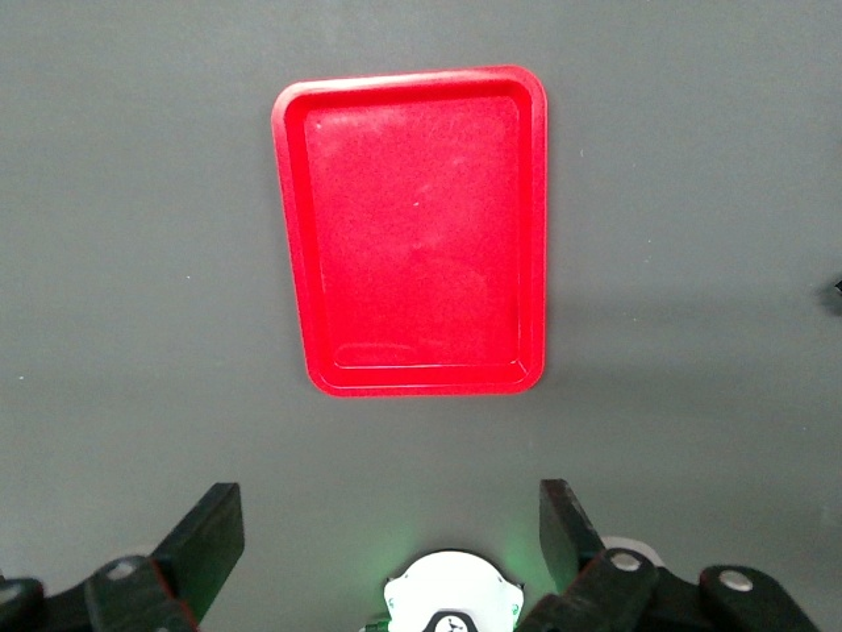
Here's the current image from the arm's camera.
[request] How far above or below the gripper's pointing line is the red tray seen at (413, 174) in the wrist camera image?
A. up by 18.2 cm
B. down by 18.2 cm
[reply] A.
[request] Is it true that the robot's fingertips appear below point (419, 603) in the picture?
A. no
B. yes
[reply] A.
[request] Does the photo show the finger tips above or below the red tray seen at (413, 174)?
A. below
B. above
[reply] A.
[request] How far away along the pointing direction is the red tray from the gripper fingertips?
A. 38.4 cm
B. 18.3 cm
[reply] A.
